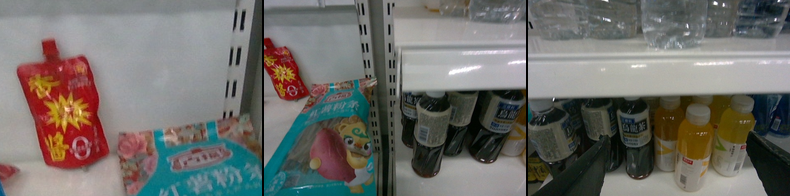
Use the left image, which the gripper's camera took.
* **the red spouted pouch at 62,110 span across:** 9.2 cm
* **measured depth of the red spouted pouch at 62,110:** 44.8 cm
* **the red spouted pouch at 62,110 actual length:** 17.4 cm
